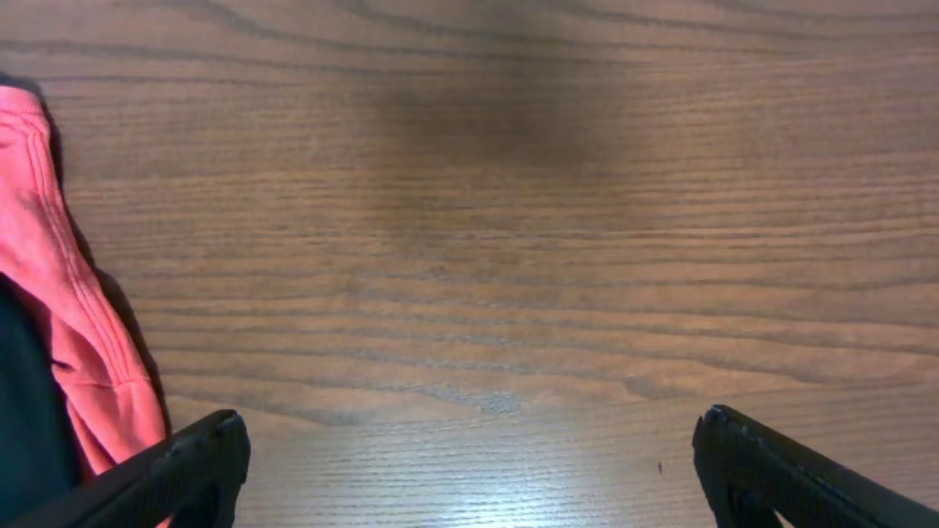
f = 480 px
The horizontal offset in the image from the tool tip to the red fabric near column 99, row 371 is 19.1 cm left.
Ignoring sideways offset, the red fabric is ahead of the fingertips along the gripper's pointing direction by 12.1 cm.
